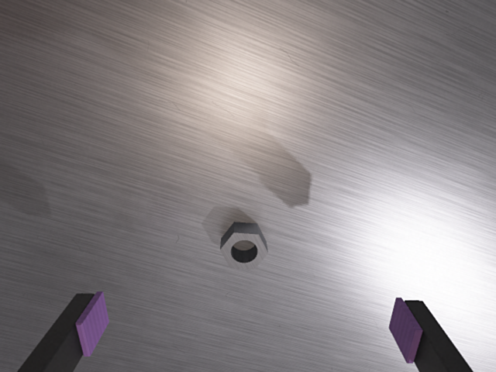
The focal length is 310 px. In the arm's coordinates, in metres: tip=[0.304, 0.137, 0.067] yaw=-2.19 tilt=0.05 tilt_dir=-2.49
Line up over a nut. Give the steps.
Nut: at (243, 256)
Spot straight below the gripper: (246, 265)
Error right in the image ≈ -0.002 m
Error up in the image ≈ 0.001 m
Image right, in the arm's axes = (cos(yaw), sin(yaw)) = (cos(-2.19), sin(-2.19)) = (-0.580, -0.814)
Image up, in the arm's axes = (-sin(yaw), cos(yaw)) = (0.814, -0.580)
Move = error right × image right + error up × image up = -0.002 × (-0.580, -0.814) + 0.001 × (0.814, -0.580) = (0.002, 0.001) m
Goal = tip + move = (0.304, 0.137) + (0.002, 0.001) = (0.306, 0.138) m
Length of the move = √(0.002² + 0.001²) = 0.002 m
Lined up before the move (within 0.02 m)? 0.002 < 0.02, so yes
